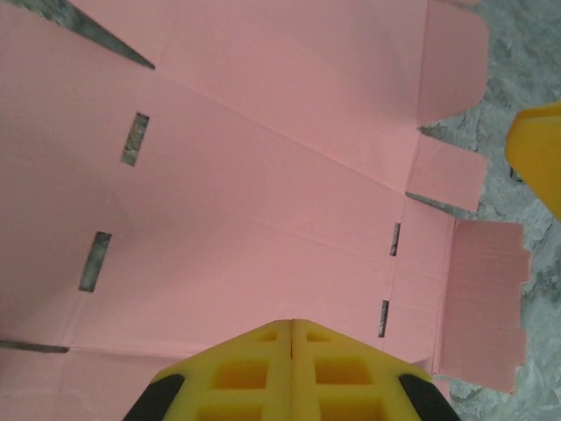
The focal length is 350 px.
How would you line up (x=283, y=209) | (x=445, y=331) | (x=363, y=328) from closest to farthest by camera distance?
(x=283, y=209) → (x=363, y=328) → (x=445, y=331)

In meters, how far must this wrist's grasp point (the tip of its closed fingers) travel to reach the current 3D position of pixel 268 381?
0.032

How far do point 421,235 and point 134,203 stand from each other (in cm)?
16.6

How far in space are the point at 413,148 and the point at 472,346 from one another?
124 millimetres

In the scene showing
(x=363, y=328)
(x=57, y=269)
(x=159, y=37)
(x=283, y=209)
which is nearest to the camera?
(x=57, y=269)

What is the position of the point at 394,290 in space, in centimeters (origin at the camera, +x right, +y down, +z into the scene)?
(6.3, 4.6, 19.7)

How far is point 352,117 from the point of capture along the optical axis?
0.187 meters

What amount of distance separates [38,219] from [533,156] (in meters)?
0.170

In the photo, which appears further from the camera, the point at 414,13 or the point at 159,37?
the point at 414,13

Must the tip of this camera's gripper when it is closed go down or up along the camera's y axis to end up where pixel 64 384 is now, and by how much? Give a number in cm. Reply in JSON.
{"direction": "down", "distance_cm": 2.1}

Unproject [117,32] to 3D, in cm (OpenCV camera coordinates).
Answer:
(-6.1, -6.5, 12.4)

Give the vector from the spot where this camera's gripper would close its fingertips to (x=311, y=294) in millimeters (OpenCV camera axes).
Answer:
(12, 5, 72)

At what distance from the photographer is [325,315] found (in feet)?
0.554

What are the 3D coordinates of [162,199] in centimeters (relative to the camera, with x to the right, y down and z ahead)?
(-4.6, -0.4, 13.0)

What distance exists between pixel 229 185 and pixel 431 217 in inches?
5.52

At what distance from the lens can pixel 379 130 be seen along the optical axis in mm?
198

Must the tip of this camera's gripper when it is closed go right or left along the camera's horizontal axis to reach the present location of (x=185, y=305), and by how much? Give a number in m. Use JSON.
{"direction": "left", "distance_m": 0.040}

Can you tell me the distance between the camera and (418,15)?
22.5cm

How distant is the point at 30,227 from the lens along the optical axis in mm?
107

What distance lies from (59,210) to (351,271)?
0.132 m

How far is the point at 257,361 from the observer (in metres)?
0.070

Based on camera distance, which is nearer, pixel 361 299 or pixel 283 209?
pixel 283 209

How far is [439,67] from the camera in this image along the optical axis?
232 mm

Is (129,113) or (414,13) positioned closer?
(129,113)

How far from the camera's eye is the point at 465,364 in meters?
0.203

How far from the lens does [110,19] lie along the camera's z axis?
0.123 meters

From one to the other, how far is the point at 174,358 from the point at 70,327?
38mm
